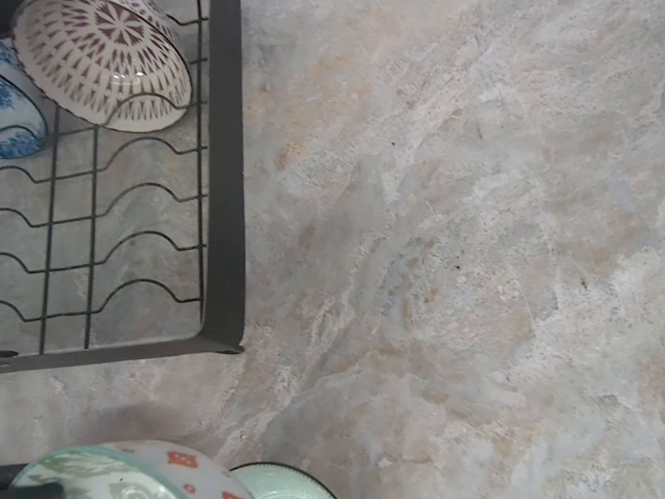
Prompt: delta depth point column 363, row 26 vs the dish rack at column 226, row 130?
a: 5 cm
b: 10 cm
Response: a

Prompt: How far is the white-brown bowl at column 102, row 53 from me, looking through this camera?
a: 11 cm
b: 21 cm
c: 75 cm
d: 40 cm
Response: d

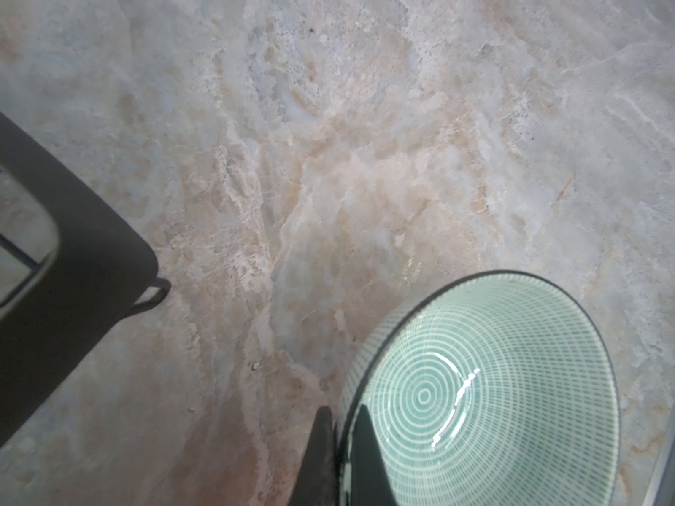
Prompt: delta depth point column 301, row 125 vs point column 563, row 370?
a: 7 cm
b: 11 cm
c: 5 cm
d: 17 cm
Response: c

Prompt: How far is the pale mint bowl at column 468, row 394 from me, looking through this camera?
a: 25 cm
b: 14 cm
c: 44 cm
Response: b

